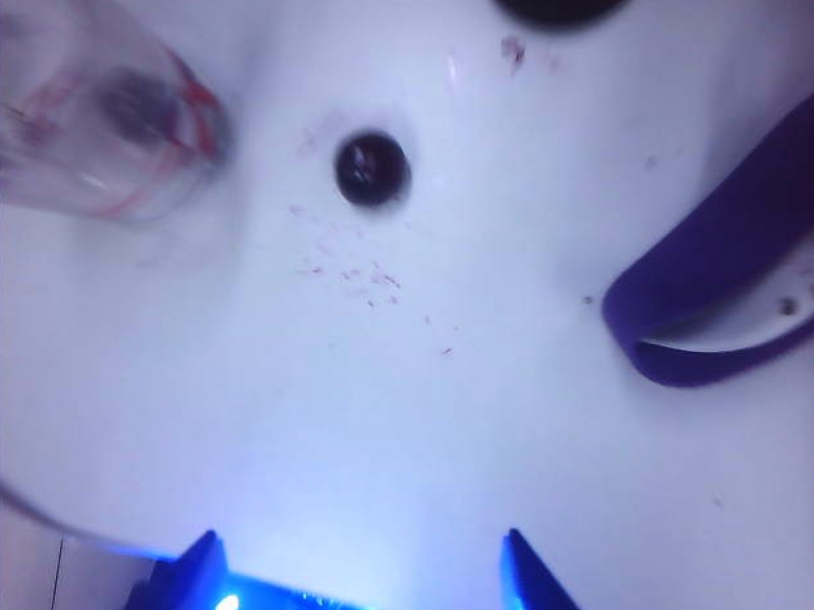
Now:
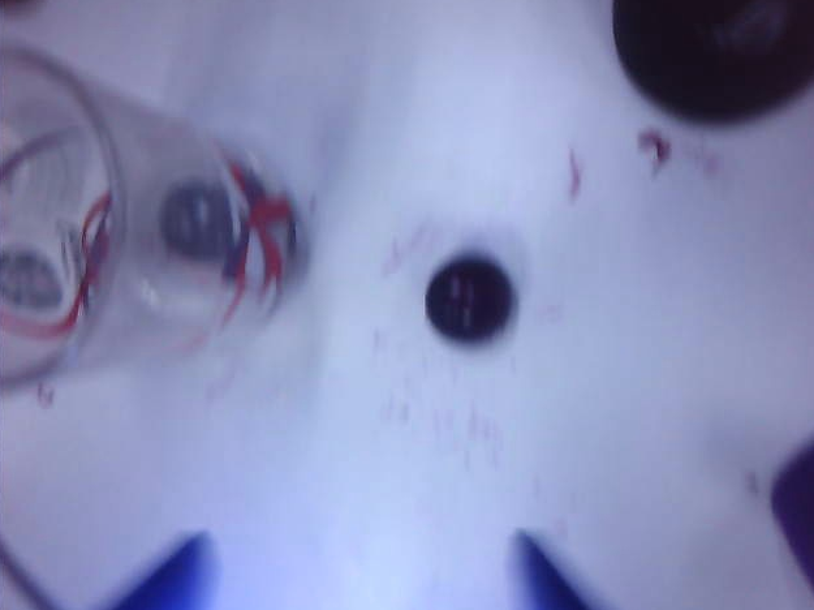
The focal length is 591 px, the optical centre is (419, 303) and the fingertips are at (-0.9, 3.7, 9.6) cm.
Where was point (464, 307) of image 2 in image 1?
[366, 171]
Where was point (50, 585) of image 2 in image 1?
out of view
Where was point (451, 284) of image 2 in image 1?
[355, 152]
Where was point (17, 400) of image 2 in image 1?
out of view
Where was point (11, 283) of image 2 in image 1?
out of view
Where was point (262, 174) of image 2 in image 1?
[194, 70]
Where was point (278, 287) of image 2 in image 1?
[206, 165]
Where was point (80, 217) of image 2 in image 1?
[28, 96]
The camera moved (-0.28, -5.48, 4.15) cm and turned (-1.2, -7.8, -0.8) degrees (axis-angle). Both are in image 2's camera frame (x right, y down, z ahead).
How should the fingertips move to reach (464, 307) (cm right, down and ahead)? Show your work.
In image 1: (366, 171)
Lens distortion: small
Without the rotation = (366, 171) rotated by (1.2, 7.8, 0.8) degrees = (448, 158)
Disparity in y = 158 − 307 = -149 px
Pixels from centre = 158 − 303 = -145 px
Depth = (focal length × move down − pixels from centre × move ahead) / disparity = (591 × (-5.48) − (-145) × 4.15) / (-149) = (-3238.68 − (-601.75)) / (-149) = -2636.93 / (-149) = 17.7 cm
Right of the camera = (x − centre x) × depth / focal length = (464 − 419) × 17.7 / 591 = 1.3 cm
Down from the camera = (y − centre y) × depth / focal length = (307 − 303) × 17.7 / 591 = 0.1 cm
From the fingertips = (right, down, depth) − fingertips = (1.3, 0.1, 17.7) − (-0.9, 3.7, 9.6) = (2.2, -3.6, 8.1) cm
Would closing now pinch that exact spot? no
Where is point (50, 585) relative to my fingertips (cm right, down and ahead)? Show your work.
In image 1: out of view, so can't triangulate
Depth by eye ≈ 25.1 cm
Right of the camera = (x − centre x) × depth / focal length = (50 − 419) × 25.1 / 591 = -15.7 cm
Down from the camera = (y − centre y) × depth / focal length = (585 − 303) × 25.1 / 591 = 12.0 cm
From the fingertips = (right, down, depth) − fingertips = (-15.7, 12.0, 25.1) − (-0.9, 3.7, 9.6) = (-14.8, 8.3, 15.5) cm
Would closing now pinch that exact spot? no
